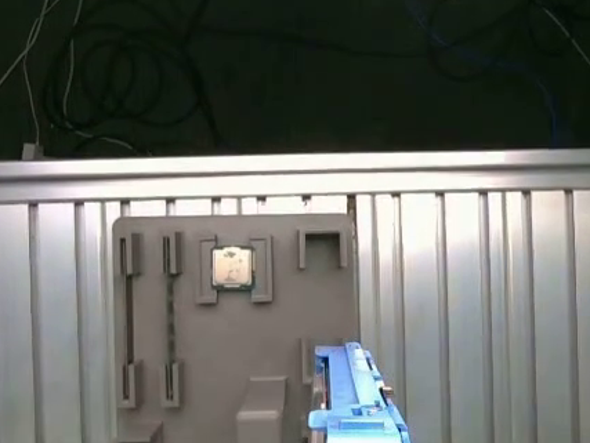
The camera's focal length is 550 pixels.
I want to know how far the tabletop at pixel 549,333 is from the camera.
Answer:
47.2 centimetres
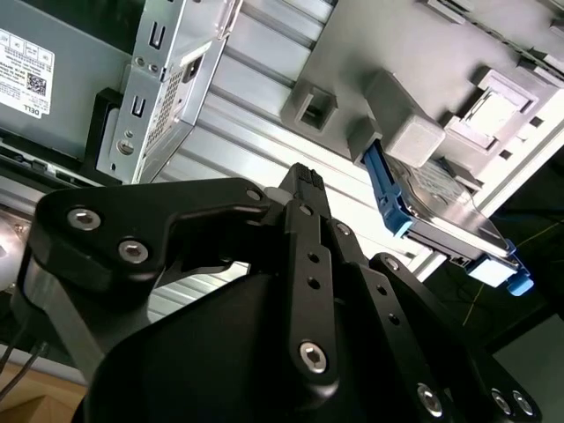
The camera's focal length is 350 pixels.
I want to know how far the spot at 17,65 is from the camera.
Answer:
18.8 centimetres
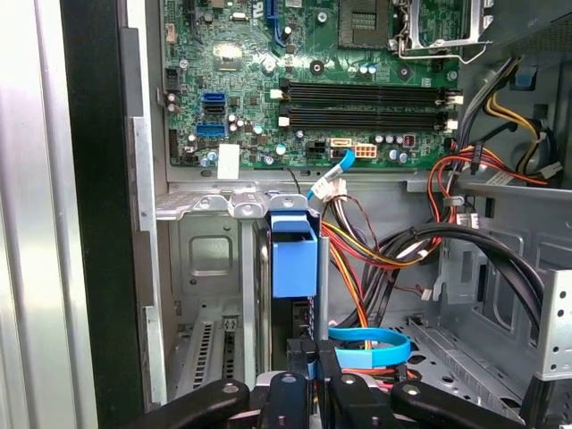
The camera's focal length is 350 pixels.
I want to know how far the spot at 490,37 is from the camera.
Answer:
27.4 centimetres
